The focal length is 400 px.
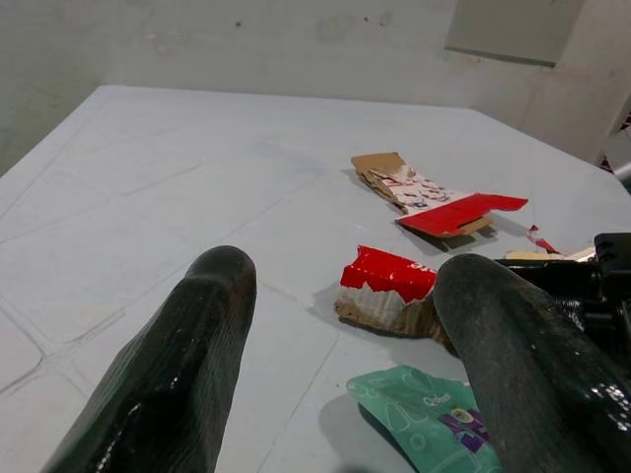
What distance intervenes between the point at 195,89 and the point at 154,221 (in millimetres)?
643

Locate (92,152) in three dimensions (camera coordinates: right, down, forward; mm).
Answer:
(-238, -90, 419)

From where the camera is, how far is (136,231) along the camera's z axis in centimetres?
29.2

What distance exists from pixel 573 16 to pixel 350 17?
1.607 ft

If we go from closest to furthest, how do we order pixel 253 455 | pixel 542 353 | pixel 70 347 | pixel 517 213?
pixel 542 353 < pixel 253 455 < pixel 70 347 < pixel 517 213

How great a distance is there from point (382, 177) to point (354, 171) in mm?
45

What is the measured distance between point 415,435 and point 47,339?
0.586 ft

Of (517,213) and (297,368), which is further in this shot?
(517,213)

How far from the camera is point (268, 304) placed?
0.780 feet

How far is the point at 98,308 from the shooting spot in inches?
8.60

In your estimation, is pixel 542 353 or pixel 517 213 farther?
pixel 517 213

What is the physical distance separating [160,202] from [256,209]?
3.17 inches

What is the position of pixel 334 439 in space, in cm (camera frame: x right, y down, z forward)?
(0.7, 8.6, 17.0)

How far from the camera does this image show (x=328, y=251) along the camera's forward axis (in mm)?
297

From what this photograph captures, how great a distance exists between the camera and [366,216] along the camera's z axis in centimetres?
35.6

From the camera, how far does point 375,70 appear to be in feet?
2.849

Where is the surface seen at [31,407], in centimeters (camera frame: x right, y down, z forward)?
(-12.0, 7.1, 16.7)

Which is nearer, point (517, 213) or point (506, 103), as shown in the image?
point (517, 213)

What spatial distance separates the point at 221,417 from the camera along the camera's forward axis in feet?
0.252

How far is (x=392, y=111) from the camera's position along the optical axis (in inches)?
32.98

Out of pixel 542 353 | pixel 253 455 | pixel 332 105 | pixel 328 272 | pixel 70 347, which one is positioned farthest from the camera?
pixel 332 105

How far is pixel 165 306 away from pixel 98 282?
0.197 meters

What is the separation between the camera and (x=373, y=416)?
7.14 inches
